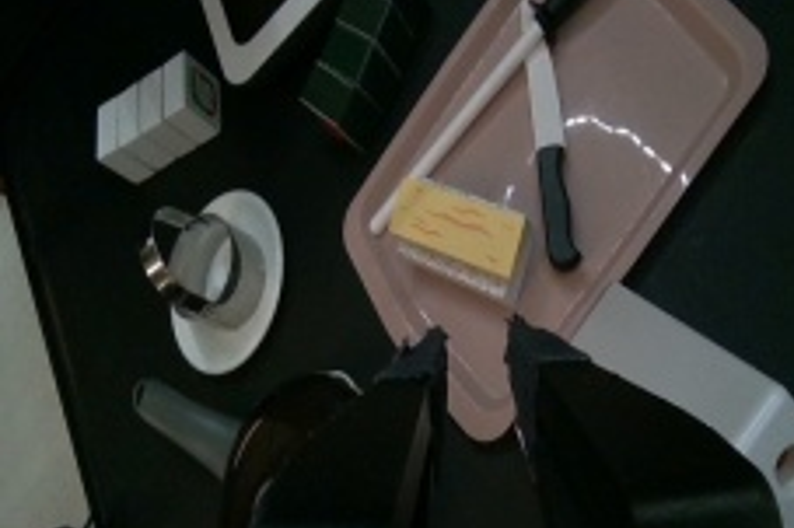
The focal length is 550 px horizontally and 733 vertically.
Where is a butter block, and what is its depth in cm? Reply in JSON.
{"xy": [480, 246], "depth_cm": 29.6}
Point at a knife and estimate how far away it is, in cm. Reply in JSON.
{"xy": [547, 127], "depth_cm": 31.8}
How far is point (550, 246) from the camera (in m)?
0.30
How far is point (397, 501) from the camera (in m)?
0.06
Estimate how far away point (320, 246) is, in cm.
38.2
